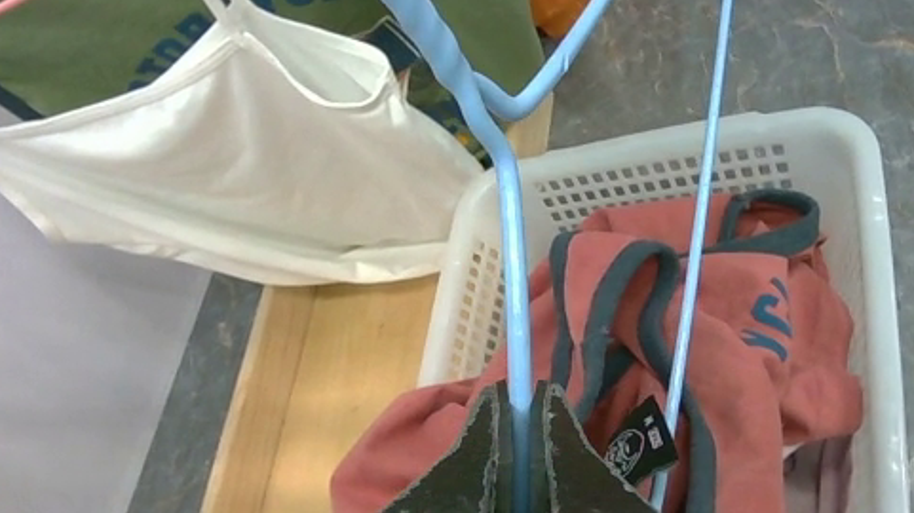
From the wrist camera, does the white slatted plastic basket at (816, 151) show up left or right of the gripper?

right

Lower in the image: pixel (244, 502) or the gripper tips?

Pixel (244, 502)

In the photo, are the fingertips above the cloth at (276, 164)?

No

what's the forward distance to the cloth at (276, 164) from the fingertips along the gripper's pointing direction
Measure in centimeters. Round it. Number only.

27

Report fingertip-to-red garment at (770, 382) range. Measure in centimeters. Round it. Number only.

22

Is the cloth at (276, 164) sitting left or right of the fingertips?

left

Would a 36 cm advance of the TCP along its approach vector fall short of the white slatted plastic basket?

No

